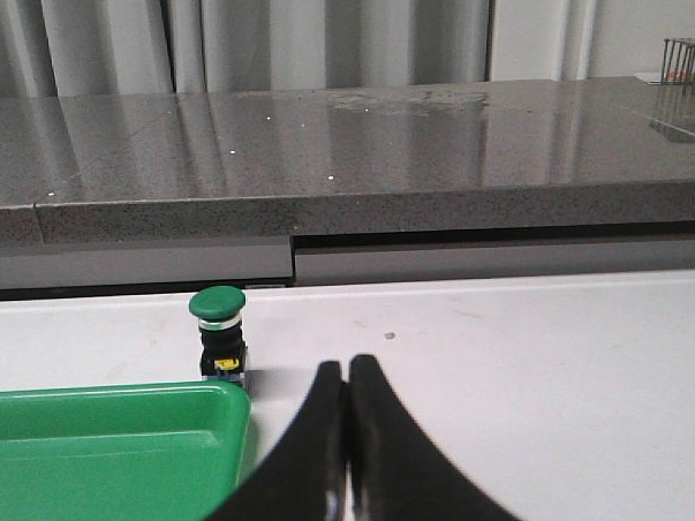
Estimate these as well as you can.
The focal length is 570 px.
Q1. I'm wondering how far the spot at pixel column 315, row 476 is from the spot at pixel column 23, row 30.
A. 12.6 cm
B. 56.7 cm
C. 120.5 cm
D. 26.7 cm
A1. C. 120.5 cm

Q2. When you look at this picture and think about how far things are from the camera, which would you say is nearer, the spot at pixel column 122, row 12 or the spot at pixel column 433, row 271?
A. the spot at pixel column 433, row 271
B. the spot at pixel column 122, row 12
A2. A. the spot at pixel column 433, row 271

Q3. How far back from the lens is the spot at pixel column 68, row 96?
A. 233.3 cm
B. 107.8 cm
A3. B. 107.8 cm

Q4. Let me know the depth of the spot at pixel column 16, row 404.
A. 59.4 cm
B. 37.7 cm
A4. B. 37.7 cm

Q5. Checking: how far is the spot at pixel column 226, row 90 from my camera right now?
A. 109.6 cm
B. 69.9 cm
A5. A. 109.6 cm

